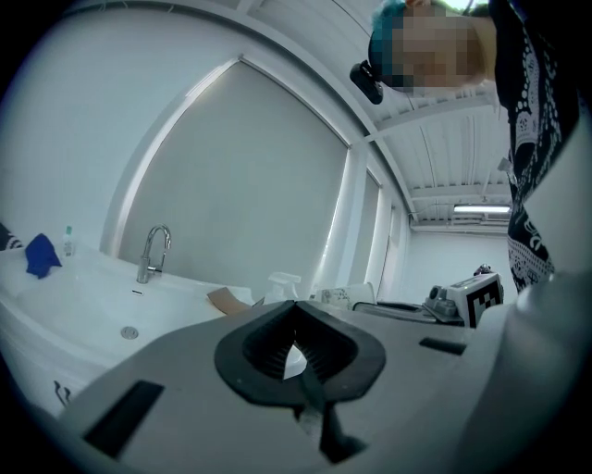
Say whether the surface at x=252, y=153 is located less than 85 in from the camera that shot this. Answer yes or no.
yes
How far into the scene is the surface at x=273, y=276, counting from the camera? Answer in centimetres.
37
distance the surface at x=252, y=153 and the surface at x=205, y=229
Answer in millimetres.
601
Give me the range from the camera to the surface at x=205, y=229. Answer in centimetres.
73
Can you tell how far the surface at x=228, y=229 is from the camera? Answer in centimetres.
81
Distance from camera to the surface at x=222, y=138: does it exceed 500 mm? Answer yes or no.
yes
